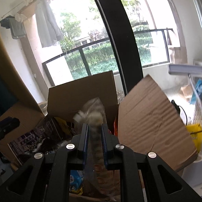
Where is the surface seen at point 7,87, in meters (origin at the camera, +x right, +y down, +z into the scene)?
(-0.309, -0.044, 0.249)

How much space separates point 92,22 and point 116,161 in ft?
5.852

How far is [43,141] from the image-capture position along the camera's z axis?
0.295 m

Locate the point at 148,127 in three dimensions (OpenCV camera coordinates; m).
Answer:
(0.068, 0.037, 0.136)

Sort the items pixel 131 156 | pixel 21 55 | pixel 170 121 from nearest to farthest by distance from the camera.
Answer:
pixel 131 156, pixel 170 121, pixel 21 55

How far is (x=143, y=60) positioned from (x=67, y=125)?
176.5 centimetres

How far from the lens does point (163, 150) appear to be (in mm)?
91

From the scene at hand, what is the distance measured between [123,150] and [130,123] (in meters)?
0.109

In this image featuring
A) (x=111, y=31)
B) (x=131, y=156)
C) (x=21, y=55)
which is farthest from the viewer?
(x=21, y=55)

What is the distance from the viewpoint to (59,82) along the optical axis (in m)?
1.870

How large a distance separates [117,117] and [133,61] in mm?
174

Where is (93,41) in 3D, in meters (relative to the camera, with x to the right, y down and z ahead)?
(-0.106, -0.946, 1.495)

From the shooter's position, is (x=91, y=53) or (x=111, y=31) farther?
(x=91, y=53)

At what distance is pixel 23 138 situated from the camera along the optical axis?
0.786ft

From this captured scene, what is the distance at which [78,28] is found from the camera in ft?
4.460

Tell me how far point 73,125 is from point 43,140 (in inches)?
4.86

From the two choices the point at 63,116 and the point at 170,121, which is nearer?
the point at 170,121

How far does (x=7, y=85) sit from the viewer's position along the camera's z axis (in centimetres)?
24.5

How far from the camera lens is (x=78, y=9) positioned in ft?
3.840

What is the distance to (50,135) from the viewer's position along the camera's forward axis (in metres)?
0.339

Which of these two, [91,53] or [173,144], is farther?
[91,53]

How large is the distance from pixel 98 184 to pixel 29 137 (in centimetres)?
27.0

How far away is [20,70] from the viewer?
1.284 metres
